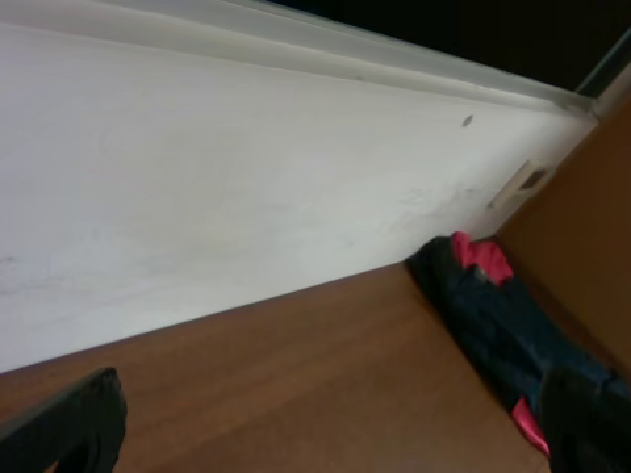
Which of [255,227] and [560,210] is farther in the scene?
[560,210]

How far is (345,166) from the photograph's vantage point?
49.5 cm

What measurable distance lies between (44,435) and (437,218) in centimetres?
77.6

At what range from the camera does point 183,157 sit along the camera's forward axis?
1.161ft

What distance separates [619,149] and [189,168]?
956 mm

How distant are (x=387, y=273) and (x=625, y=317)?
0.570 metres

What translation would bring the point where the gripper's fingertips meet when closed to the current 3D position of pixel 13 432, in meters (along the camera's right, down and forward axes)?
(-0.050, -0.004, -0.028)

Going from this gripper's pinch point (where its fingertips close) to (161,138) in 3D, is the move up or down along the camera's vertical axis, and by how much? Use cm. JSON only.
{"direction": "up", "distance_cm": 10.8}

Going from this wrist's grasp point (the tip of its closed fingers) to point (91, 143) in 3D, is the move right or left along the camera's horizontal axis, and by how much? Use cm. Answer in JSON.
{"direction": "left", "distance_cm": 15.8}

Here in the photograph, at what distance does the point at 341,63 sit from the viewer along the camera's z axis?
0.375 m

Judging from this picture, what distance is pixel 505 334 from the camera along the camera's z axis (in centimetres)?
73.1

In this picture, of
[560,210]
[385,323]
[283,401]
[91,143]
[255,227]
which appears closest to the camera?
[91,143]

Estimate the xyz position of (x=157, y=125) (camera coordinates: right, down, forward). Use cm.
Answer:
(-11.6, -8.2, 31.8)

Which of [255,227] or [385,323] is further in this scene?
[385,323]

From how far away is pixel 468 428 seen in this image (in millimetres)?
627

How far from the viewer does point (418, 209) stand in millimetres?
712

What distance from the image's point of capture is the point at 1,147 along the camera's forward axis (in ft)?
0.887

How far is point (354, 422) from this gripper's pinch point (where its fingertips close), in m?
0.511

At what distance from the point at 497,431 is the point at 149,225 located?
0.592 metres

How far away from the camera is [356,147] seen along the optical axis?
481mm

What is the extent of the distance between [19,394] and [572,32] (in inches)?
39.22

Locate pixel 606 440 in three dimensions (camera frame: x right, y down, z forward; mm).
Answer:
(49, 35, 69)

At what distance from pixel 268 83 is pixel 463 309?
572mm

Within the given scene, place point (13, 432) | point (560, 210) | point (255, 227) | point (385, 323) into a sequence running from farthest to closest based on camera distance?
point (560, 210) → point (385, 323) → point (255, 227) → point (13, 432)

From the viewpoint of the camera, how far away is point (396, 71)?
426mm

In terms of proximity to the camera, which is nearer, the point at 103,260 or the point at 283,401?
the point at 103,260

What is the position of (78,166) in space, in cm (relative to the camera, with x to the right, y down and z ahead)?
(-16.8, -5.0, 30.8)
